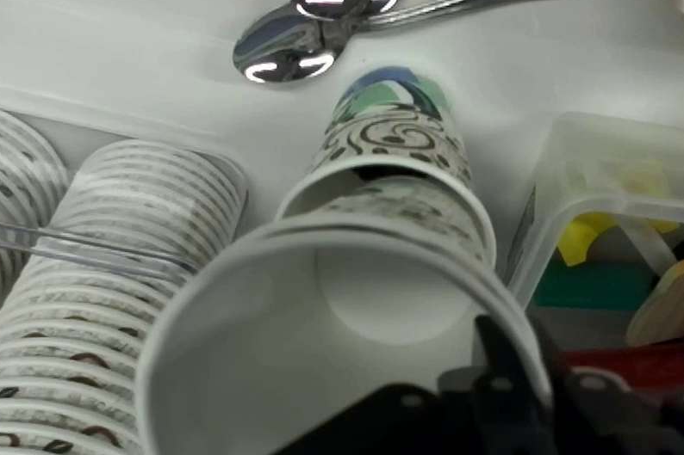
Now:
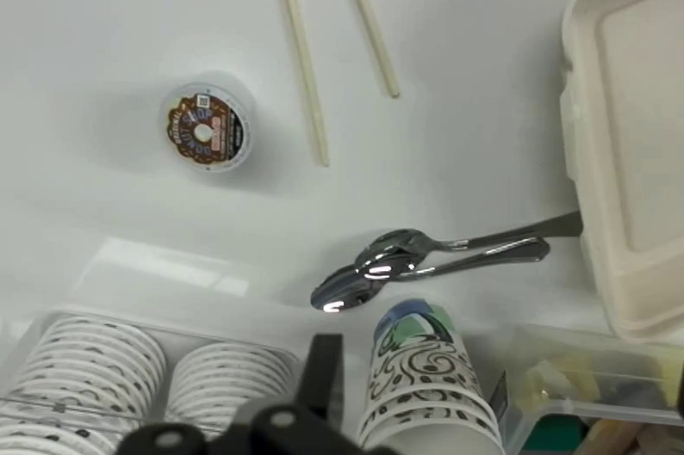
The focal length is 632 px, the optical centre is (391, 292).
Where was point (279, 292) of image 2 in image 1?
[202, 59]
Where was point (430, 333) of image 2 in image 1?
[406, 102]
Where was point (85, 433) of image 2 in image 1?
out of view
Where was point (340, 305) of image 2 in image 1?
[273, 69]
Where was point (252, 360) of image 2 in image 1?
[172, 163]
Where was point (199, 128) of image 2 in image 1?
out of view
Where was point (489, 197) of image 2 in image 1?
out of view
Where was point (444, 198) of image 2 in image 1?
out of view
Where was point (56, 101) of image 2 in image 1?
out of view
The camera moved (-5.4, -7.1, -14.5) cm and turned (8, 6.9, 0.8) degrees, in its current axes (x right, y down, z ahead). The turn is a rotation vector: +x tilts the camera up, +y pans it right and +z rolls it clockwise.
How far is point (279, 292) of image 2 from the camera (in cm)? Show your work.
Match in image 1: (202, 59)
Lens distortion: small
Without the rotation = (202, 59) rotated by (-8, -6.9, -0.8) degrees = (123, 150)
Parallax in x = 123 − 279 = -156 px
Pixels from centre = 123 − 391 = -268 px
Depth = (focal length × move right − pixels from centre × move ahead) ÷ parallax = (632 × (-5.4) − (-268) × (-14.5)) ÷ (-156) = (-3412.8 − 3886) ÷ (-156) = -7298.8 ÷ (-156) = 46.8 cm
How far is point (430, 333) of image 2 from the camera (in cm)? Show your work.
Match in image 1: (406, 102)
Lens distortion: small
Without the rotation = (406, 102) rotated by (-8, -6.9, -0.8) degrees = (328, 195)
Parallax in y = 195 − 333 = -138 px
Pixels from centre = 195 − 292 = -97 px
Depth = (focal length × move down − pixels from centre × move ahead) ÷ parallax = (632 × (-7.1) − (-97) × (-14.5)) ÷ (-138) = (-4487.2 − 1406.5) ÷ (-138) = -5893.7 ÷ (-138) = 42.7 cm
